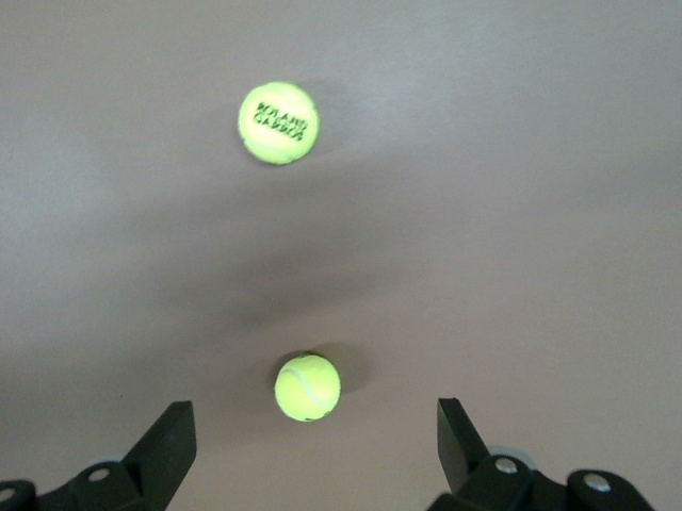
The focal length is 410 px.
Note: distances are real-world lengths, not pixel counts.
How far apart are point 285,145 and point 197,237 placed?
0.468 feet

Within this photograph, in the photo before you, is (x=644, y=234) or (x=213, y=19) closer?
(x=213, y=19)

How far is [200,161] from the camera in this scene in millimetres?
398

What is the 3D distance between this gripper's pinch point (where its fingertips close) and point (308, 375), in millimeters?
259

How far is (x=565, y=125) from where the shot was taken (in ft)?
1.292

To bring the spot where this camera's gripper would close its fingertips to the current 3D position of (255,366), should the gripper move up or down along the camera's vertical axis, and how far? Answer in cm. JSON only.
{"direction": "down", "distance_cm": 6.4}

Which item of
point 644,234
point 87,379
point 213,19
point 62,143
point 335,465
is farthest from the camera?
point 335,465

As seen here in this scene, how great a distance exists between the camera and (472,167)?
404 mm

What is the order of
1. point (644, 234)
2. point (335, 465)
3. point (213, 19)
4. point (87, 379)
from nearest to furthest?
point (213, 19) < point (644, 234) < point (87, 379) < point (335, 465)

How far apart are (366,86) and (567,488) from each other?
356mm

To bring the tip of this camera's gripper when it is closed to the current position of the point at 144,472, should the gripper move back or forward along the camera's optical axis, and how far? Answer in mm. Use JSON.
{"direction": "back", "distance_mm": 50}

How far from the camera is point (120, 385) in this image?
0.468 metres

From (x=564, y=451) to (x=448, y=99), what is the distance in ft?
1.456

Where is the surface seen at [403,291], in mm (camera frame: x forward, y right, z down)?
(440, 64, 36)

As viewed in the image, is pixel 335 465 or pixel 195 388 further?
pixel 335 465

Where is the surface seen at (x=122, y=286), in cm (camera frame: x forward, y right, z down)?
(43.3, -23.4, 3.1)

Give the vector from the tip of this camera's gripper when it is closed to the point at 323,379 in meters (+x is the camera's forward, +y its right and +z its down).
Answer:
(0.253, -0.009, 0.064)

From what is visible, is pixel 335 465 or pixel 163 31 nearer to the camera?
pixel 163 31

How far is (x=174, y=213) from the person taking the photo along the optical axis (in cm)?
41.2

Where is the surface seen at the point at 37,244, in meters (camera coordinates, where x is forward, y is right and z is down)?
(0.418, -0.313, -0.013)

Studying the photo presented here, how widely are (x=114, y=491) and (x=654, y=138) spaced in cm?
49.9

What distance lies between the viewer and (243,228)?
41.8cm

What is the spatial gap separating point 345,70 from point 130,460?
0.354 m

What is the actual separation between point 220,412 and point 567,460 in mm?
431

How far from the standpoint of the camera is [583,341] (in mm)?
461

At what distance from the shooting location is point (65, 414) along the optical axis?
1.563ft

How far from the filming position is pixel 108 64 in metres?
0.372
